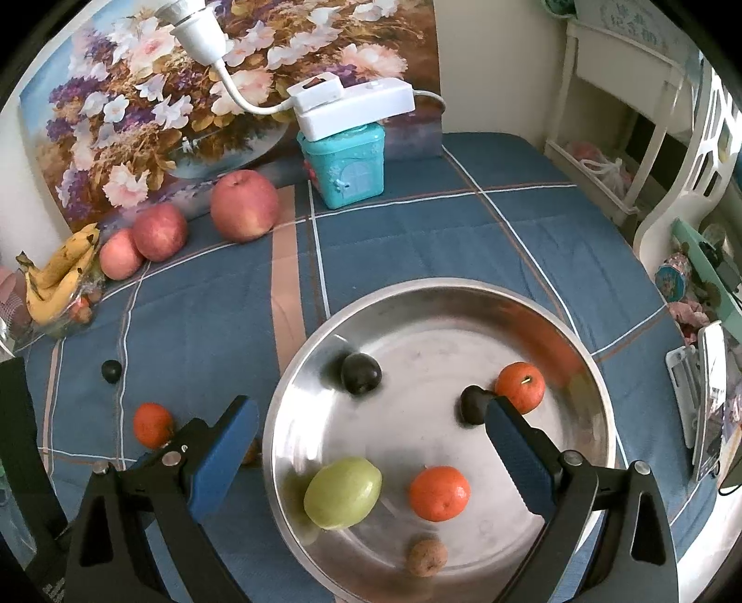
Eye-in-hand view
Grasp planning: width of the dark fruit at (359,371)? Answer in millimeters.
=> About 27 millimeters across.
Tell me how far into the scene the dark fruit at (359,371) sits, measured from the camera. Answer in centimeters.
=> 18.6 centimeters.
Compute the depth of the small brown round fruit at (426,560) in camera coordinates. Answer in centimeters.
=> I'd say 12.0 centimeters.
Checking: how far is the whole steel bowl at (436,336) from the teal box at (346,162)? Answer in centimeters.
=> 18.6 centimeters
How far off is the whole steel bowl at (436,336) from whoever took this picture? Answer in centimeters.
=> Roughly 21.1 centimeters from the viewpoint.
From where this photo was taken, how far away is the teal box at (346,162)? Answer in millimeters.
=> It's about 250 millimeters away.
